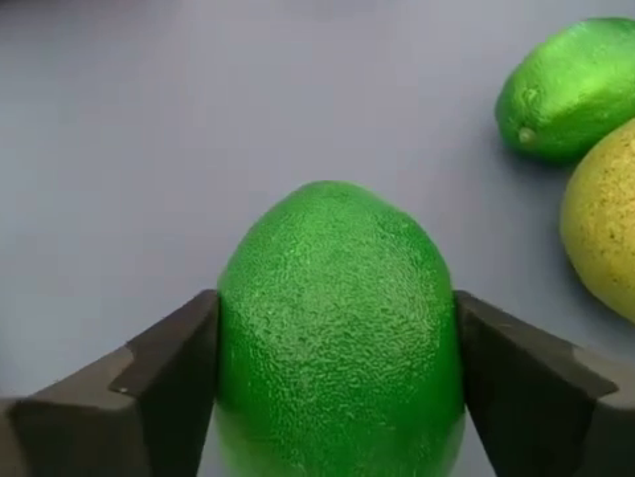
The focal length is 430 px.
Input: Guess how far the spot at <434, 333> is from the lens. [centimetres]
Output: 9.0 cm
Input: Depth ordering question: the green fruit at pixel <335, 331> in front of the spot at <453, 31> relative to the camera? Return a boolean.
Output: true
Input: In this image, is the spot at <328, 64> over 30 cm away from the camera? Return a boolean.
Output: false
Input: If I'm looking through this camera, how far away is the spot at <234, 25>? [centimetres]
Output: 22.8 cm
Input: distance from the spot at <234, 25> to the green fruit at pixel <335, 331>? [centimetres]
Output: 20.0 cm
